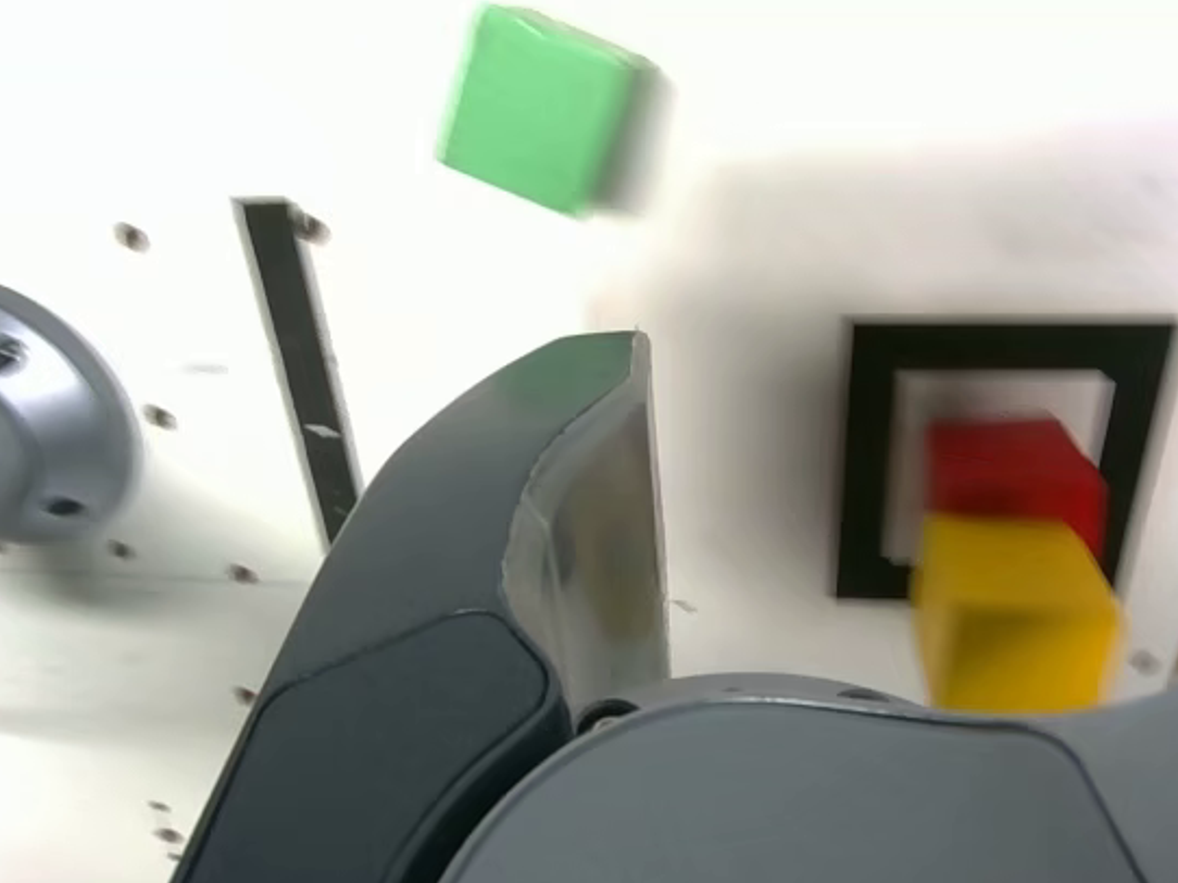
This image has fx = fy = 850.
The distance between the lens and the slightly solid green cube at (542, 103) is 205 millimeters.
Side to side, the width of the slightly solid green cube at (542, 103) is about 40 millimeters.
